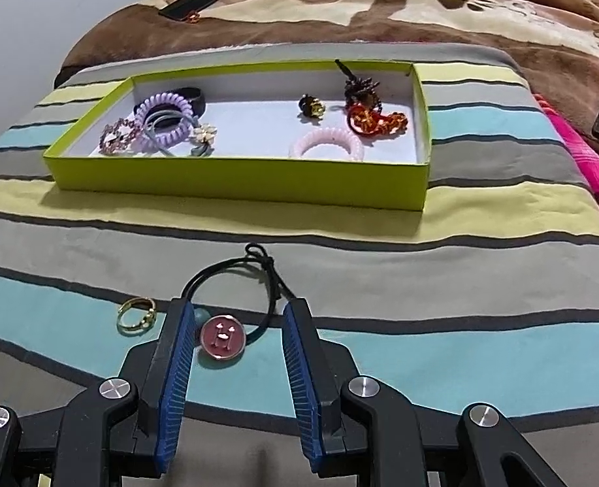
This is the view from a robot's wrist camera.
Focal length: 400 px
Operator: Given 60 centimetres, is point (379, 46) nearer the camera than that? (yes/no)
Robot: yes
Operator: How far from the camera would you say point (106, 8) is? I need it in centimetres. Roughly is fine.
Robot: 136 centimetres
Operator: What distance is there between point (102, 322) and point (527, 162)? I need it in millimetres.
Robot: 286 millimetres
